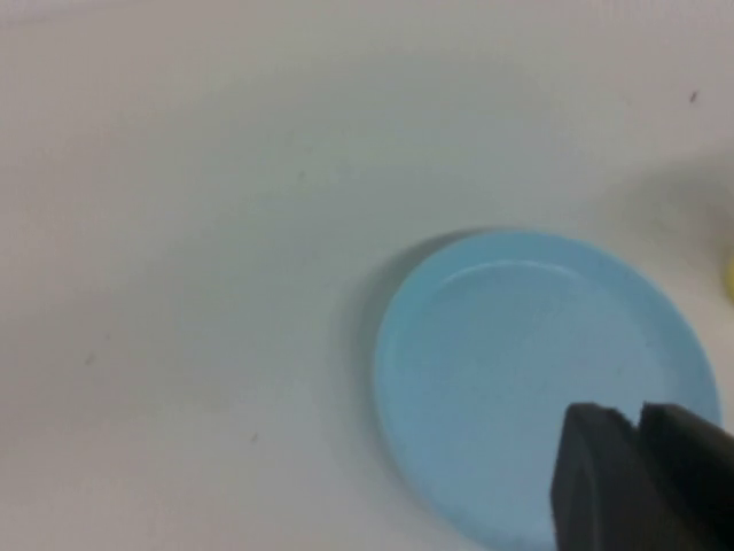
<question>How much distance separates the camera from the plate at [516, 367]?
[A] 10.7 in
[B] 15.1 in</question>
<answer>B</answer>
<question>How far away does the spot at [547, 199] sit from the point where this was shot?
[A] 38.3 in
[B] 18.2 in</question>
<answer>B</answer>
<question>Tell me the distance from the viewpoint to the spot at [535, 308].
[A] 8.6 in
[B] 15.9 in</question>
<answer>B</answer>
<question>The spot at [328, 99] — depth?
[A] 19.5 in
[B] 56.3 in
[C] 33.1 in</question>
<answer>A</answer>
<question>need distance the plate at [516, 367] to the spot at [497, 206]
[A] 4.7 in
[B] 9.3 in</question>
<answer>A</answer>
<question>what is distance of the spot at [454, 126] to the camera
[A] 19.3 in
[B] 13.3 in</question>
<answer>A</answer>
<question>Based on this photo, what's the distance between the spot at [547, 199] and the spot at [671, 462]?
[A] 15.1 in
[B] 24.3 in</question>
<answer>A</answer>
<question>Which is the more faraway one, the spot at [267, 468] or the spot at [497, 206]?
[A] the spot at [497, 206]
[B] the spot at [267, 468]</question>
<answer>A</answer>
